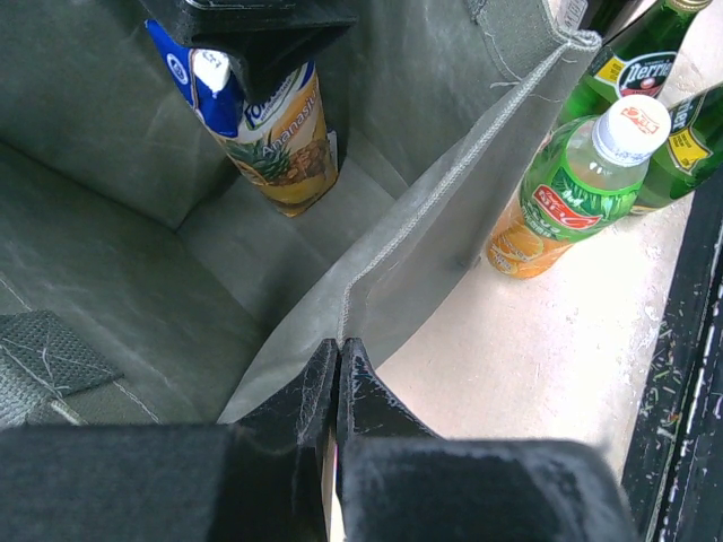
distance camera to point (638,281):
407 millimeters
distance camera to point (644,340):
395 millimeters
distance camera to point (251,296):
430 millimeters
distance camera to point (250,307):
428 millimeters
distance camera to point (227,226):
447 millimeters
distance camera to point (333,164):
413 millimeters
camera-to-point (588,338) distance:
400 millimeters
